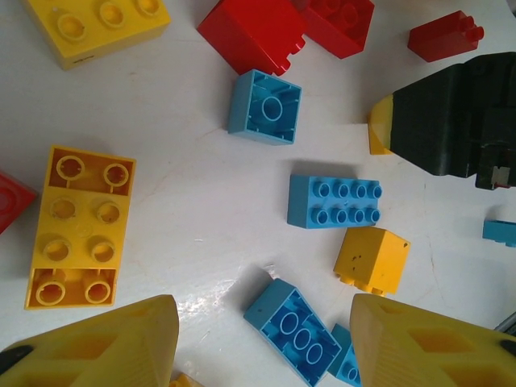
Which horizontal direction should the long yellow lego seen at x=76, y=230 be moved so that it is in the centre of the image, not off to one side? Format: JSON -> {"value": "right"}
Determine if the upturned blue lego seen at x=298, y=330 sits right or left of the long yellow lego seen at x=76, y=230 in the picture. Format: JSON -> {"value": "right"}
The long yellow lego seen at x=76, y=230 stays where it is. Does the upturned blue lego seen at x=298, y=330 need to move up or down in the image to get there? Format: JSON -> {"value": "up"}
